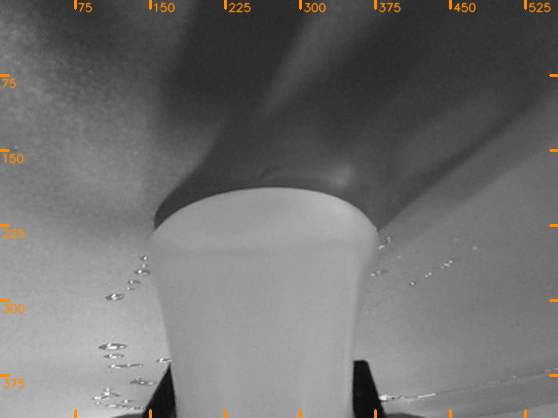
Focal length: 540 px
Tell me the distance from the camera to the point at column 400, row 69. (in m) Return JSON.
{"result_m": 0.103}
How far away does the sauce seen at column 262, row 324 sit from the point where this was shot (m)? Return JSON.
{"result_m": 0.125}
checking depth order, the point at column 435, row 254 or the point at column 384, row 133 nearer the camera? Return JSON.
{"result": "point at column 384, row 133"}
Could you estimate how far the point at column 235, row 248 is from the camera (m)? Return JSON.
{"result_m": 0.130}
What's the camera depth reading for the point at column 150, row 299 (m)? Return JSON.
{"result_m": 0.219}
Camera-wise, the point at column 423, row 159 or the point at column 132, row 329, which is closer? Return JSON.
{"result": "point at column 423, row 159"}
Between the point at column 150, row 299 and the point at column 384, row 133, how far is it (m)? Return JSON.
{"result_m": 0.133}
